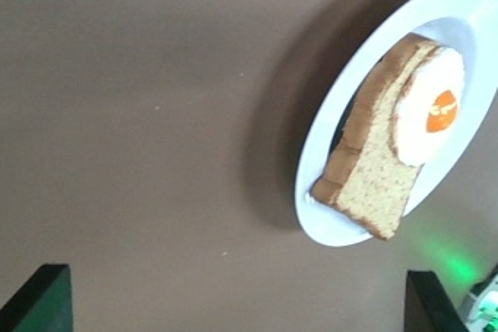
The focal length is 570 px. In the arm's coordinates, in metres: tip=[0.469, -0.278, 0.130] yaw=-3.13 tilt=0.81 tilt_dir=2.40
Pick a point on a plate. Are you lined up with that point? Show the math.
Plate: pixel (463, 12)
Spot straight below the gripper: (63, 88)
Error right in the picture ≈ 0.262 m
Error up in the picture ≈ -0.036 m (as if seen from straight overhead; perspective puts the point's pixel above the landing spot)
Picture right, in the arm's axes = (cos(yaw), sin(yaw)) = (cos(-3.13), sin(-3.13)) = (-1.000, -0.012)
Picture up, in the arm's axes = (-sin(yaw), cos(yaw)) = (0.012, -1.000)
Move = error right × picture right + error up × picture up = 0.262 × (-1.000, -0.012) + (-0.036) × (0.012, -1.000) = (-0.262, 0.033) m
Goal = tip + move = (0.469, -0.278) + (-0.262, 0.033) = (0.207, -0.245) m
Distance to move = √((-0.262)² + 0.033²) = 0.264 m
Lined up (within 0.02 m)? 0.264 ≥ 0.02, so no
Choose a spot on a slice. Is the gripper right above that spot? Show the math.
Slice: pixel (365, 182)
Spot straight below the gripper: (63, 88)
Error right in the picture ≈ 0.166 m
Error up in the picture ≈ -0.129 m
Picture right, in the arm's axes = (cos(yaw), sin(yaw)) = (cos(-3.13), sin(-3.13)) = (-1.000, -0.012)
Picture up, in the arm's axes = (-sin(yaw), cos(yaw)) = (0.012, -1.000)
Move = error right × picture right + error up × picture up = 0.166 × (-1.000, -0.012) + (-0.129) × (0.012, -1.000) = (-0.168, 0.127) m
Goal = tip + move = (0.469, -0.278) + (-0.168, 0.127) = (0.301, -0.151) m
Distance to move = √((-0.168)² + 0.127²) = 0.211 m
Lined up (within 0.02 m)? 0.211 ≥ 0.02, so no
